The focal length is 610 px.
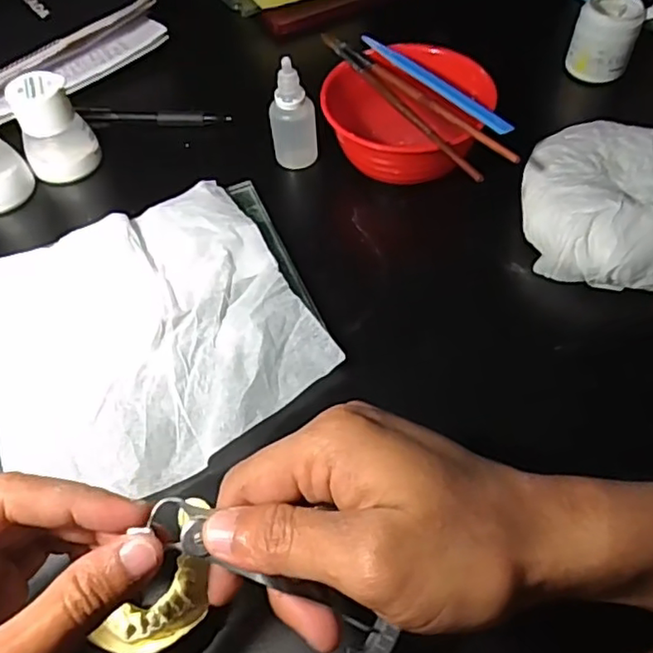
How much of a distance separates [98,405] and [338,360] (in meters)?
0.13

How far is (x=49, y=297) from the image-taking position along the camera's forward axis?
0.36 meters

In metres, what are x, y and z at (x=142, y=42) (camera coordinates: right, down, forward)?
(-0.152, -0.234, 0.503)

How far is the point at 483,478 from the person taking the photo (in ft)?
0.67

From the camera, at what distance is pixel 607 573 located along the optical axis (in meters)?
0.20

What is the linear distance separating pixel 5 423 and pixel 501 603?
254 mm

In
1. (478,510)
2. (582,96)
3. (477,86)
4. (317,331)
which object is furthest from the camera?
(582,96)

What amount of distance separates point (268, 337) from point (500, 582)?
183mm

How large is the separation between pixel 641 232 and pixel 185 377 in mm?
259

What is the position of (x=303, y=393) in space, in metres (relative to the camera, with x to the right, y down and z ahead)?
(-0.012, 0.036, 0.328)

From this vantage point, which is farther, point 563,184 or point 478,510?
point 563,184

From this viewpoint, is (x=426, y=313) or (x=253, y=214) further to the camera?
(x=253, y=214)

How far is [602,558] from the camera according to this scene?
195 millimetres

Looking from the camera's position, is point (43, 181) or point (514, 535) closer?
point (514, 535)

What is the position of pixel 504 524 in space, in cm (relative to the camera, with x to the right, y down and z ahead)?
(5.7, 6.4, 19.7)

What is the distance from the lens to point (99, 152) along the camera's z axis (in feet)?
1.46

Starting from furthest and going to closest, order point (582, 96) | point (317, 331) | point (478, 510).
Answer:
point (582, 96) → point (317, 331) → point (478, 510)

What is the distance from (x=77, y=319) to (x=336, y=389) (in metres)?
0.15

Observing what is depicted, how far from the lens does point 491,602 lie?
0.607 ft

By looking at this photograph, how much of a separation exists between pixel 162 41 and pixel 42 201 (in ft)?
0.56

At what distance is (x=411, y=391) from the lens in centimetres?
35.2

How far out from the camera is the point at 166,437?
313 mm

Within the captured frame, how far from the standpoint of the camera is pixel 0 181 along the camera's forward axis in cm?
41.2
